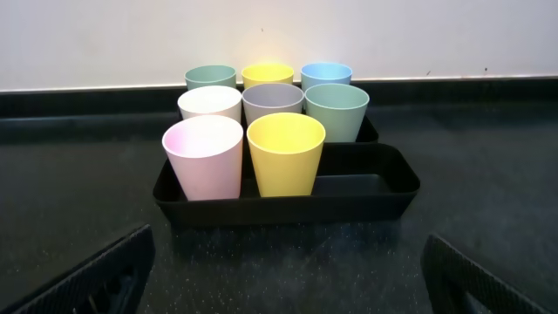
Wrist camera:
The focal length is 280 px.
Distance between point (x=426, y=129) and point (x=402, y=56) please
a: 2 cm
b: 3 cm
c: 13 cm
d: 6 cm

c

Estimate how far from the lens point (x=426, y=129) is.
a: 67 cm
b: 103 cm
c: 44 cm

c

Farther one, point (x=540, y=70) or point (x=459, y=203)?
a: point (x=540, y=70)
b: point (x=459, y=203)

a

